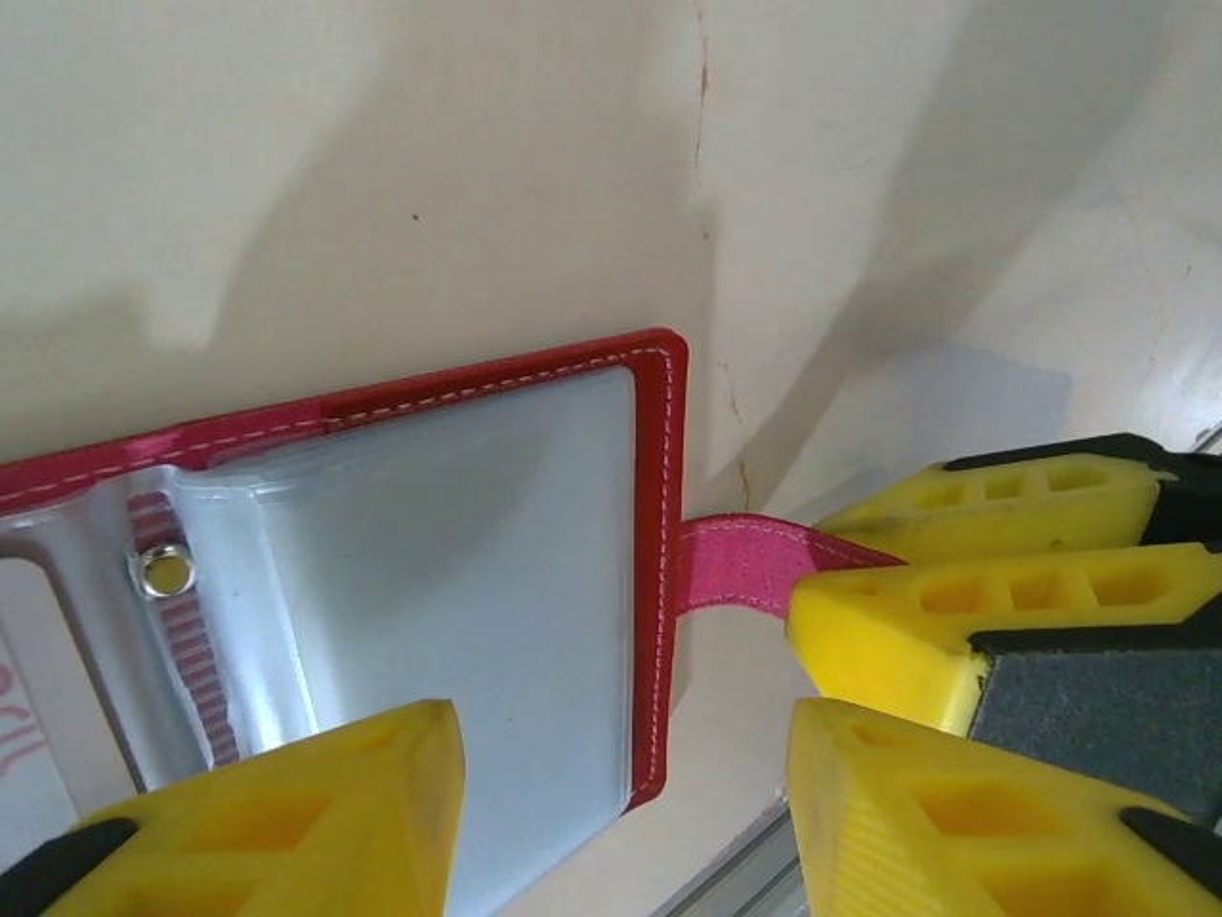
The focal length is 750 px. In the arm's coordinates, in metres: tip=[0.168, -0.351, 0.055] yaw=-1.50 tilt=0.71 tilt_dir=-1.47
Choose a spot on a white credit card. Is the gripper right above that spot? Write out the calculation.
White credit card: pixel (62, 759)
Where the gripper would land: (503, 631)
Error right in the picture ~ -0.053 m
Error up in the picture ~ 0.010 m, after correcting for the viewing angle (in raw pixels, the point is below the landing spot)
Picture right, in the arm's axes = (cos(yaw), sin(yaw)) = (cos(-1.50), sin(-1.50)) = (0.071, -0.997)
Picture up, in the arm's axes = (-sin(yaw), cos(yaw)) = (0.997, 0.071)
Move = error right * picture right + error up * picture up = -0.053 * (0.071, -0.997) + 0.010 * (0.997, 0.071) = (0.006, 0.054) m
New position = tip + move = (0.168, -0.351) + (0.006, 0.054) = (0.174, -0.297) m
Distance to move = sqrt(0.006**2 + 0.054**2) = 0.054 m
Lined up (within 0.02 m)? 0.054 >= 0.02, so no
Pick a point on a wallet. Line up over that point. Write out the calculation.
Wallet: pixel (231, 587)
Where the gripper would land: (503, 631)
Error right in the picture ~ -0.033 m
Error up in the picture ~ 0.022 m
Picture right, in the arm's axes = (cos(yaw), sin(yaw)) = (cos(-1.50), sin(-1.50)) = (0.071, -0.997)
Picture up, in the arm's axes = (-sin(yaw), cos(yaw)) = (0.997, 0.071)
Move = error right * picture right + error up * picture up = -0.033 * (0.071, -0.997) + 0.022 * (0.997, 0.071) = (0.020, 0.034) m
New position = tip + move = (0.168, -0.351) + (0.020, 0.034) = (0.188, -0.317) m
Distance to move = sqrt(0.020**2 + 0.034**2) = 0.039 m
Lined up already (within 0.02 m)? 0.039 >= 0.02, so no
